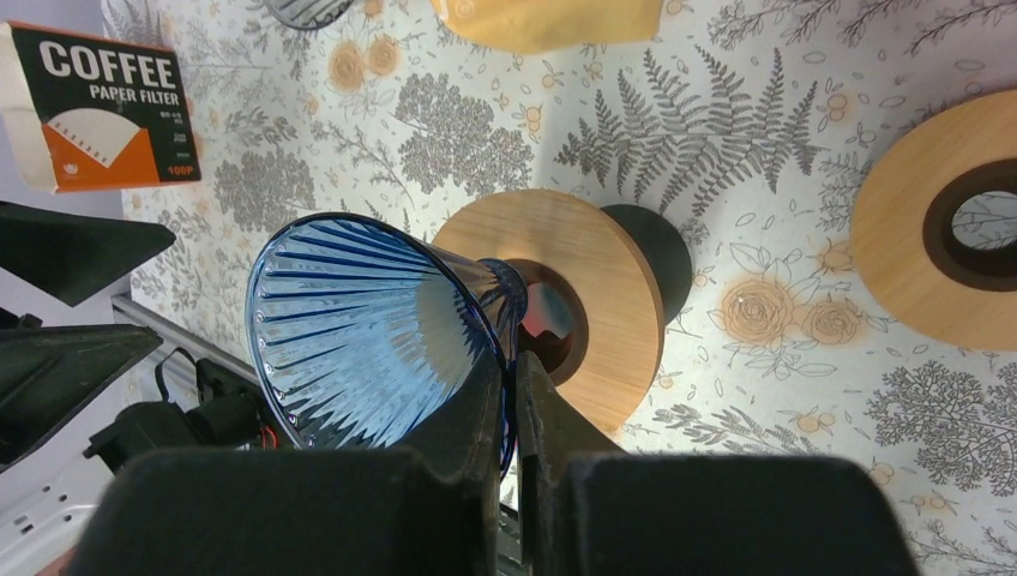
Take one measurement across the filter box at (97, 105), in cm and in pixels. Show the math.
Real size ≈ 13.6 cm
Opposite edges: (93, 37), (103, 189)
Size in the image = sqrt((103 - 93)^2 + (189 - 37)^2) = 152 px
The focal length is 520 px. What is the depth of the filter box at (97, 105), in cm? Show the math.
Distance from the camera = focal length * real size / size in the image = 520 * 13.6 / 152 = 46.5 cm
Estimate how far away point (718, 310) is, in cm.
33.0
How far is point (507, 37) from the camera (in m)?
0.300
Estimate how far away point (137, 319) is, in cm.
70.0
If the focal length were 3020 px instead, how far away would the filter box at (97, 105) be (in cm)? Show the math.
Distance from the camera = focal length * real size / size in the image = 3020 * 13.6 / 152 = 270.2 cm
